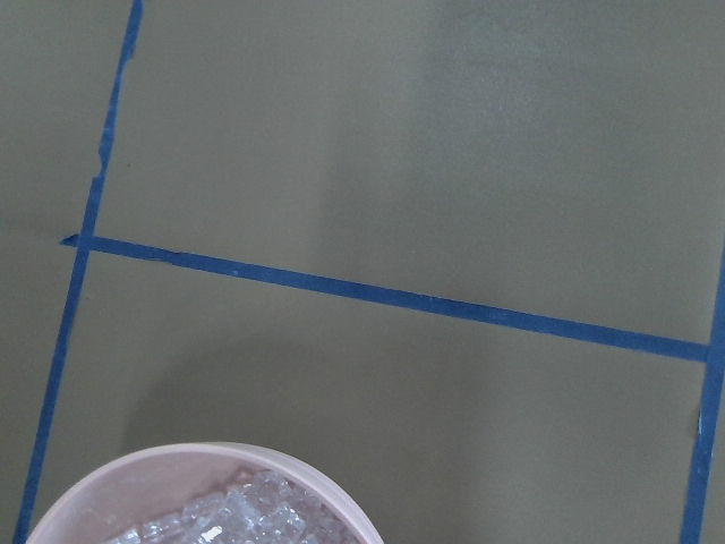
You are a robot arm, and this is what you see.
is the surface at 37,266 further away than 90 cm from cam
(Y/N)
N
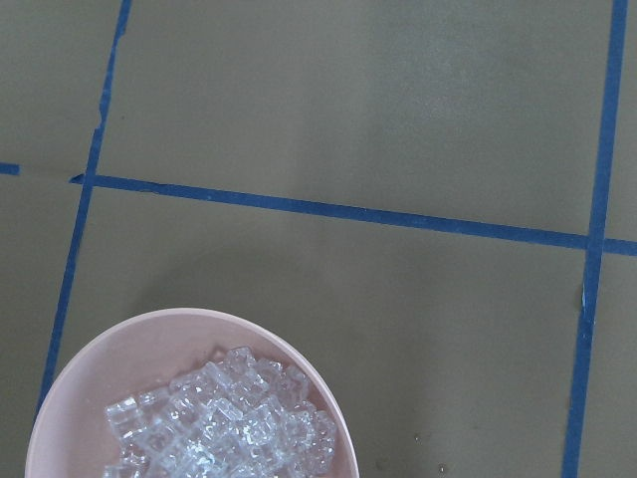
is the surface at 191,372 further away than 66 cm from cam
(Y/N)
N
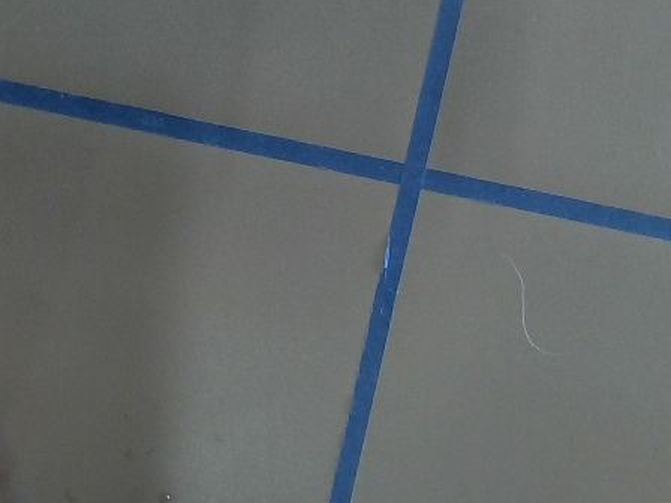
is the surface at 90,196 further away than 40 cm from cam
(Y/N)
N
